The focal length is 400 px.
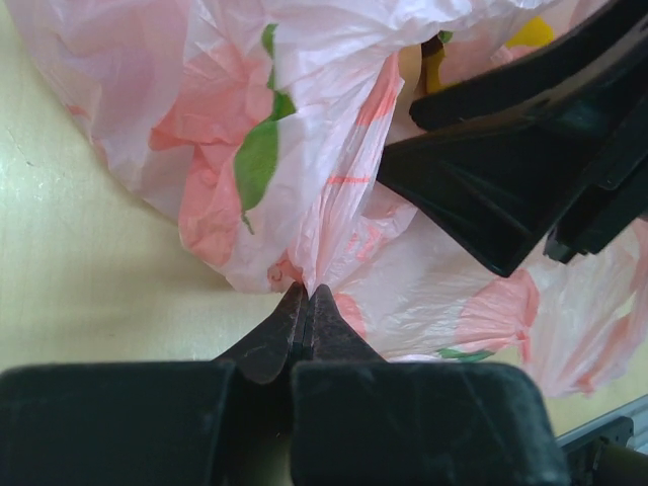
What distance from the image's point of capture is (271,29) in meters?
0.114

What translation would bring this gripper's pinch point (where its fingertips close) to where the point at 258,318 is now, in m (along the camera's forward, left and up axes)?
(0.067, 0.031, -0.022)

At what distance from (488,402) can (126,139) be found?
17.4cm

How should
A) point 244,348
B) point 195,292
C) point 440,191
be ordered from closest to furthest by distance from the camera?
point 244,348 < point 440,191 < point 195,292

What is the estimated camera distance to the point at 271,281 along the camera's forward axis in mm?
139

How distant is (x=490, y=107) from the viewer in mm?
202

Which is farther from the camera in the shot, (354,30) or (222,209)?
(222,209)

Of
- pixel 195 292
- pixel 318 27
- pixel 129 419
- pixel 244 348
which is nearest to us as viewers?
pixel 129 419

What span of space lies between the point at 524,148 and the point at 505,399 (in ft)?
0.405

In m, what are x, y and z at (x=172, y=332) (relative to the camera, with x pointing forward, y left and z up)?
(0.191, 0.074, -0.040)

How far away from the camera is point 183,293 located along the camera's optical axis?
0.635 feet

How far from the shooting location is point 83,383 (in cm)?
3.2

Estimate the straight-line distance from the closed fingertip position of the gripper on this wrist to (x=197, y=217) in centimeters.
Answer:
5.3

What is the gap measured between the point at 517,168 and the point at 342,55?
7.2 cm

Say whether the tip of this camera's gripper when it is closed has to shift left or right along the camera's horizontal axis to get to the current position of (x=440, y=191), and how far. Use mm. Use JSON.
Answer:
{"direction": "right", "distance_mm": 53}

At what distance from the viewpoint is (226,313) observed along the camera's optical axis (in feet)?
0.675

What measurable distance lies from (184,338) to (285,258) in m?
0.092

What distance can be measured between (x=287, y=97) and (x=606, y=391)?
21.33 inches

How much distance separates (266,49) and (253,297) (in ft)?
0.432

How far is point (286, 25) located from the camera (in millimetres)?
114

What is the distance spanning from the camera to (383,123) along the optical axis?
0.466 ft

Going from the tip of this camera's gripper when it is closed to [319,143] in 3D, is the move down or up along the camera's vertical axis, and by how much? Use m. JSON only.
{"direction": "up", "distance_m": 0.048}

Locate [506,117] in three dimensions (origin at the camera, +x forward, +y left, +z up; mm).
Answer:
(136, -62, 45)

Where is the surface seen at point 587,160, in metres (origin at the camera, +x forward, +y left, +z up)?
(0.121, -0.081, 0.027)

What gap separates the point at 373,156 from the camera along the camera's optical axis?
141 millimetres

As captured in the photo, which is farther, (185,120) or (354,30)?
(185,120)
